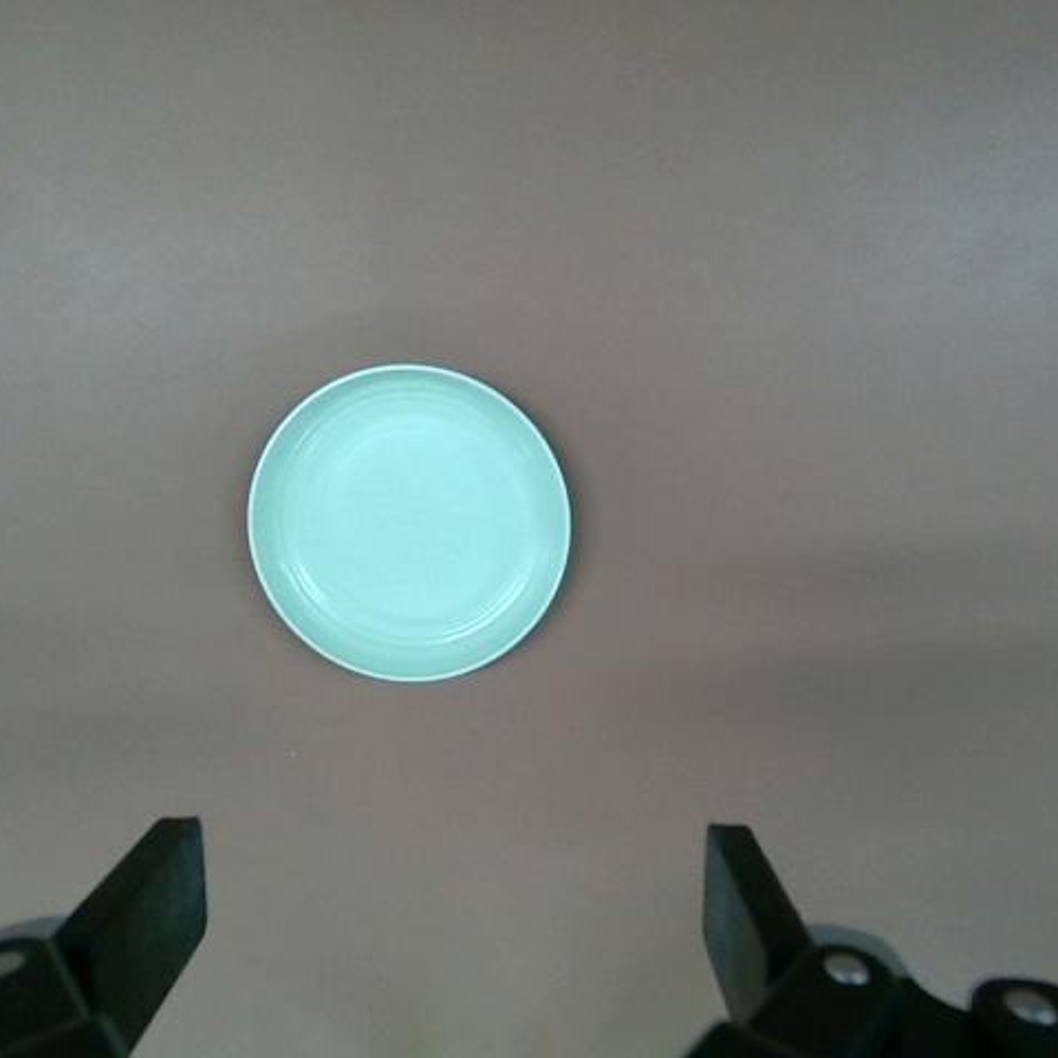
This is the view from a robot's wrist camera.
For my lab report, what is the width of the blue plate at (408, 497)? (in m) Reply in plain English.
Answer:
0.198 m
